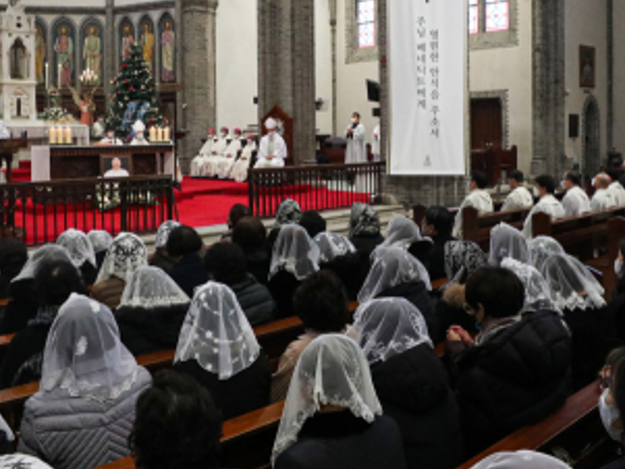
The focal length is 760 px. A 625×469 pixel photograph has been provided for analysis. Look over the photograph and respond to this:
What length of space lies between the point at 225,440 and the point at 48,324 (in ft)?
4.08

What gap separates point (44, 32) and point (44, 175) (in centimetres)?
1214

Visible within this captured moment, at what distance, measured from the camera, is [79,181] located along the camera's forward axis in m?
8.47

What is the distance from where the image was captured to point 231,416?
3.02 meters

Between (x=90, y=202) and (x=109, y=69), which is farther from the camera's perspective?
(x=109, y=69)

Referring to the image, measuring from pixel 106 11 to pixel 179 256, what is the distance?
1857 centimetres

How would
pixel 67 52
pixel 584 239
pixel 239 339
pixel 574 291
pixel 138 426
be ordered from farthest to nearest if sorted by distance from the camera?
pixel 67 52, pixel 584 239, pixel 574 291, pixel 239 339, pixel 138 426

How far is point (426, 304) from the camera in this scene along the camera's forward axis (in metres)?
3.85

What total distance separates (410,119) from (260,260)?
19.7ft

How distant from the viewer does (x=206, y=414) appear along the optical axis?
6.13ft

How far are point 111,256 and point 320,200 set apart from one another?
696cm

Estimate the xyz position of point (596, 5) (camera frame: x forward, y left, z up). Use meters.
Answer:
(17.90, -7.08, 5.70)

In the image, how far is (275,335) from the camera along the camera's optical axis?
4.17m

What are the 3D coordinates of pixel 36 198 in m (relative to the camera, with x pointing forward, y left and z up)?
(8.42, 2.92, 0.41)

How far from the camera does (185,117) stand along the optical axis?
19775mm

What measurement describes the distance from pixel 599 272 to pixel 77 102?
55.8ft

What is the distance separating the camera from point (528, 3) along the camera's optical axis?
1736 centimetres

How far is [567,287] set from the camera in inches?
142

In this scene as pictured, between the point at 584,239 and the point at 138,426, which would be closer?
the point at 138,426

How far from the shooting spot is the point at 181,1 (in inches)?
771

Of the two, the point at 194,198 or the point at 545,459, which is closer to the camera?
the point at 545,459

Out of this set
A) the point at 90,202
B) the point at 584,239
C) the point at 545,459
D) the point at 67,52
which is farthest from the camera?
the point at 67,52

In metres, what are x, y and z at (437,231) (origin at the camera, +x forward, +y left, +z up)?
(5.79, -0.96, 0.03)
